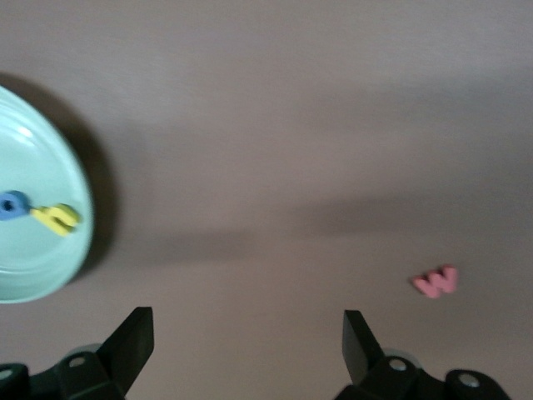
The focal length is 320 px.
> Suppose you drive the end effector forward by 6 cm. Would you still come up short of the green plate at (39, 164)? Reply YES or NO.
YES.
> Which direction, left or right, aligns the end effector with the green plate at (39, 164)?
Left.
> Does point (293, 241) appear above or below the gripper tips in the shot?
Above.
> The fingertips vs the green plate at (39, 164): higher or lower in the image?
Lower.
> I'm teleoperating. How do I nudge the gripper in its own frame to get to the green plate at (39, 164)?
Left by 18.5 cm, up by 8.6 cm and forward by 11.6 cm.
